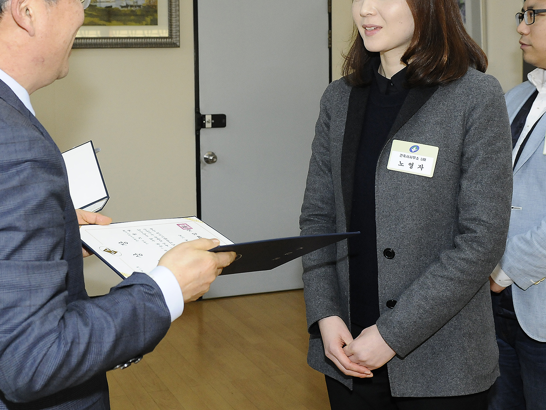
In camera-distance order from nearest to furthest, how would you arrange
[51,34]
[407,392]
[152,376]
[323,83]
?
[51,34]
[407,392]
[152,376]
[323,83]

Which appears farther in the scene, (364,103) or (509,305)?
(509,305)

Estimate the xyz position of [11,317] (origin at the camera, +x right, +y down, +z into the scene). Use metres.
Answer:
(-0.33, 0.14, 0.80)

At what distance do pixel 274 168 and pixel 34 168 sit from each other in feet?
13.6

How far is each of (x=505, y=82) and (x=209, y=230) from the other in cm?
308

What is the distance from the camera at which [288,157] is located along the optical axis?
499 cm

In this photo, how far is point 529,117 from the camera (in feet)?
6.96

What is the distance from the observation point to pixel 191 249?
1030 millimetres

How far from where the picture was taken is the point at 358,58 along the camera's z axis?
161 centimetres

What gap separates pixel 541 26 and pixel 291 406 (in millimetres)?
2004

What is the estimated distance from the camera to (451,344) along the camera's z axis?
1438 millimetres

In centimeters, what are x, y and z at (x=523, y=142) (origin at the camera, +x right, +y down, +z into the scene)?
(78, -20, 209)

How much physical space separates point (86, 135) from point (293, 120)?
1556 millimetres

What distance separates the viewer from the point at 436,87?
4.72 feet

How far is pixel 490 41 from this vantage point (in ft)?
12.9

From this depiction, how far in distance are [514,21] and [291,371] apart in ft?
7.61

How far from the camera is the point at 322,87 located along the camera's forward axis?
16.5ft

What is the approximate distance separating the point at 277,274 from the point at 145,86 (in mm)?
1754

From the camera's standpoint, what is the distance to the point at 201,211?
15.9 feet

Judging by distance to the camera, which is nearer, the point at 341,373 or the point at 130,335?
the point at 130,335

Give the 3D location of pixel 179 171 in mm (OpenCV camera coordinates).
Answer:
(-690, -249, 4777)

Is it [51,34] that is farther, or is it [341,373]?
[341,373]

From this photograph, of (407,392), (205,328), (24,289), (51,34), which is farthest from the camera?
(205,328)
